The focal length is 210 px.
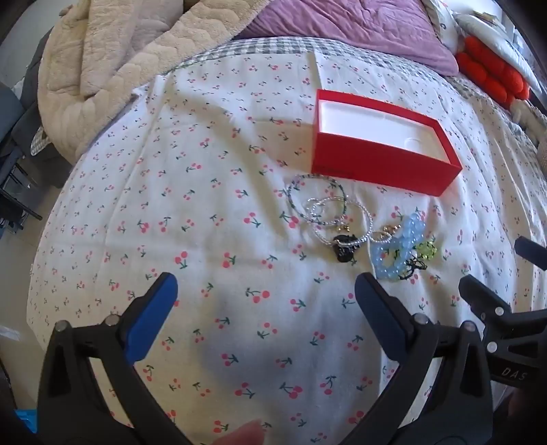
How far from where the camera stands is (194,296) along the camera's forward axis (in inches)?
6.30

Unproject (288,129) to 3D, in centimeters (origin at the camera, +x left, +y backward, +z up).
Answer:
(-3.0, -25.5, 11.1)

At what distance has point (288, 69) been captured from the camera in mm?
305

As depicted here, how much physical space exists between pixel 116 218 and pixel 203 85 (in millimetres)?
268

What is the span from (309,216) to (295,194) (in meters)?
0.03

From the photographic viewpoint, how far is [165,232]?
194 mm

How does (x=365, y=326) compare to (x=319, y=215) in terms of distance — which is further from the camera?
(x=319, y=215)

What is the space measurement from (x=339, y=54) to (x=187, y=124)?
0.34 meters

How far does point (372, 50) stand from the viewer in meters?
0.41

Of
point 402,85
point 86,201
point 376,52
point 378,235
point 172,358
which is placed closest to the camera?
point 172,358

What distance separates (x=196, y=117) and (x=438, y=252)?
0.36 m

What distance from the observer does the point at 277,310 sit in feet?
0.49

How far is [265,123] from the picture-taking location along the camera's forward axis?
0.26 m

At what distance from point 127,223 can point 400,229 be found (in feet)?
0.97

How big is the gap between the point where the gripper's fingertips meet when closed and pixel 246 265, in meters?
0.04

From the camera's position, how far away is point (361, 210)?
191 millimetres

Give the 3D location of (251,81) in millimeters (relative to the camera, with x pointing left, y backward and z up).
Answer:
(23, -311, 231)

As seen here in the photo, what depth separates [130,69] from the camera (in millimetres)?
337

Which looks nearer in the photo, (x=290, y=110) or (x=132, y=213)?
(x=132, y=213)

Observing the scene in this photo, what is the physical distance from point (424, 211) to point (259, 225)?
18.5 centimetres

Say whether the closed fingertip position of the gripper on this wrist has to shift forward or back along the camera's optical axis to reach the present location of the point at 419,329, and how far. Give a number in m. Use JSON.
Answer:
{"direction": "back", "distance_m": 0.078}

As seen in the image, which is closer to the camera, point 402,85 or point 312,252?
point 312,252

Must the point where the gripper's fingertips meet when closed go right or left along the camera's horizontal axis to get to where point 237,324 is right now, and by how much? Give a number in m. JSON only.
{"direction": "left", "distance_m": 0.021}

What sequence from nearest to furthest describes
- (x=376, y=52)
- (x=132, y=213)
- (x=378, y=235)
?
(x=378, y=235) < (x=132, y=213) < (x=376, y=52)

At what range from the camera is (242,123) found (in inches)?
9.58

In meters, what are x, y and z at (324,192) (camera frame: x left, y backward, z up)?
(-0.060, -0.205, 0.023)

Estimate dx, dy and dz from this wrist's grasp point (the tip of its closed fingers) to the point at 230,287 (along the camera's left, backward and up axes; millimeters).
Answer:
(27, -31, -23)
